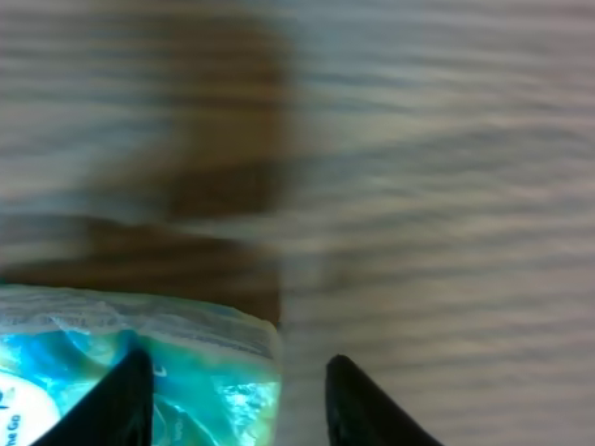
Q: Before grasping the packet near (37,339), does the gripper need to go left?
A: yes
